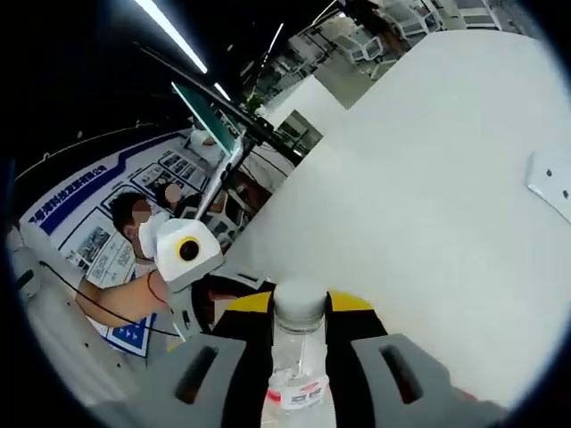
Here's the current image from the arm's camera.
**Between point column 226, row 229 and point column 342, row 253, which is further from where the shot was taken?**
point column 226, row 229

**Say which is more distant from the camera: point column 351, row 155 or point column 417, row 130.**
point column 351, row 155

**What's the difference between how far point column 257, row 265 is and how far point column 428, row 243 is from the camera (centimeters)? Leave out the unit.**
22.3

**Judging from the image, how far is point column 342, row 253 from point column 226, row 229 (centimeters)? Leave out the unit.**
160.7

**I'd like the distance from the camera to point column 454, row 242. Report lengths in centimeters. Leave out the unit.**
13.0

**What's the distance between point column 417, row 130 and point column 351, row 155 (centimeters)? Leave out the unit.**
13.8

